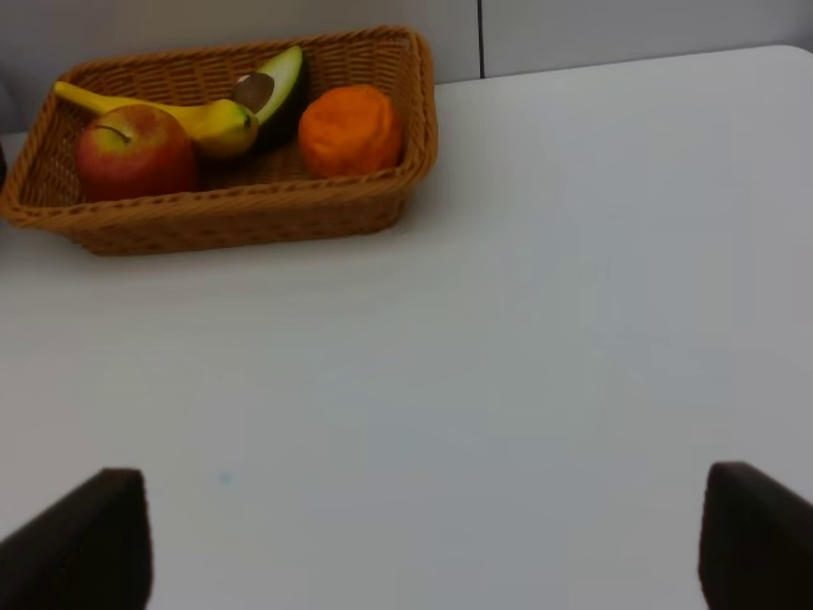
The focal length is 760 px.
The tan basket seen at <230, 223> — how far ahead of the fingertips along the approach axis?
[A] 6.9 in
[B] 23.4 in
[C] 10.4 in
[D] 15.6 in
[D]

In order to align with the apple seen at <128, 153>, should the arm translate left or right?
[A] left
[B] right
[A]

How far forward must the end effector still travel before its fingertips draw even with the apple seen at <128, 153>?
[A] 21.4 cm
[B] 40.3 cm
[B]

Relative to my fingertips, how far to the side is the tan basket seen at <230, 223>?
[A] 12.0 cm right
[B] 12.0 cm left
[B]

